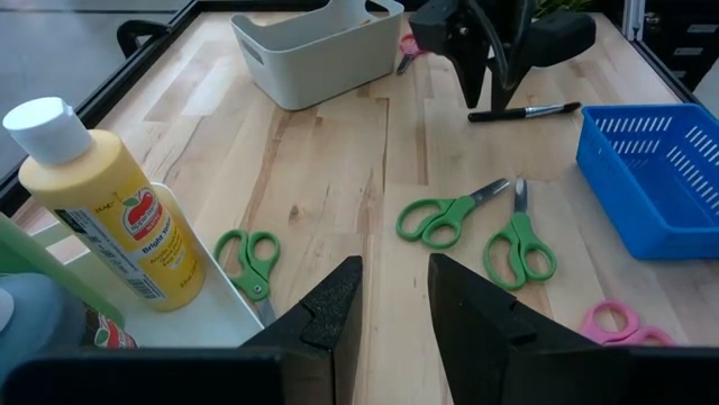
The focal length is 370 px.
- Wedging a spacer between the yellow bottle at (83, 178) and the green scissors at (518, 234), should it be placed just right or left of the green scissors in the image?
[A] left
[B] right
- [A] left
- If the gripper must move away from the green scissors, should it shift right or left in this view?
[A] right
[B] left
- [B] left
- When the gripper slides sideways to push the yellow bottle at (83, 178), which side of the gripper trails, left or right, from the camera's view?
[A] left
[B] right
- [B] right
